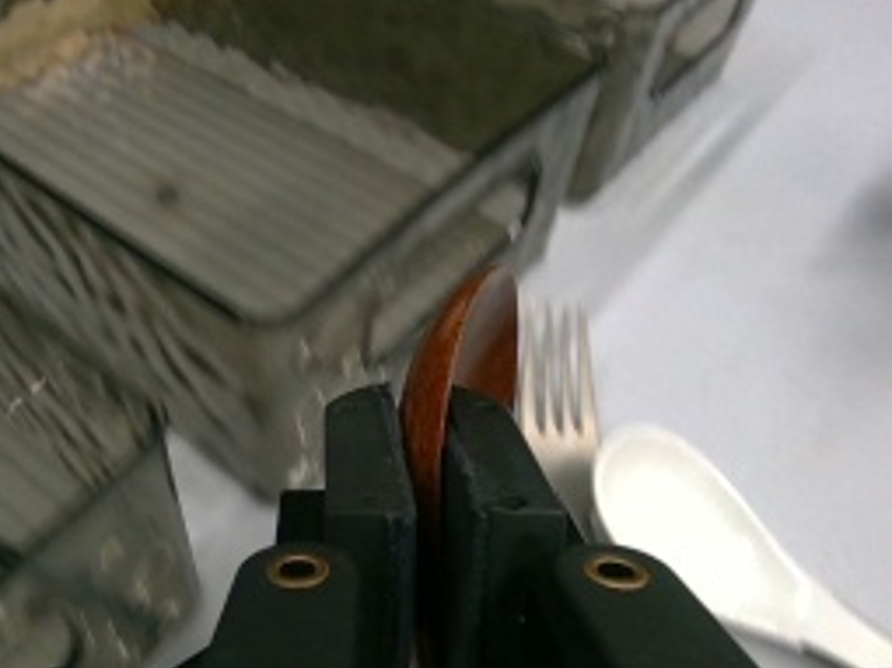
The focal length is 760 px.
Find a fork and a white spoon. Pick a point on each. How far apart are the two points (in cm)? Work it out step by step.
Fork: at (557, 368), depth: about 25.1 cm
White spoon: at (673, 512), depth: about 20.3 cm
Offset in the image plane: about 4.4 cm
Depth offset = 25.1 - 20.3 = 4.8 cm
Distance = sqrt(offset in the image plane^2 + depth offset^2) = sqrt(4.4^2 + 4.8^2) = 6.5 cm
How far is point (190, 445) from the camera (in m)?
0.23
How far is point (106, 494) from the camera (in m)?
0.13
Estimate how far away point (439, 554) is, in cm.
8.9
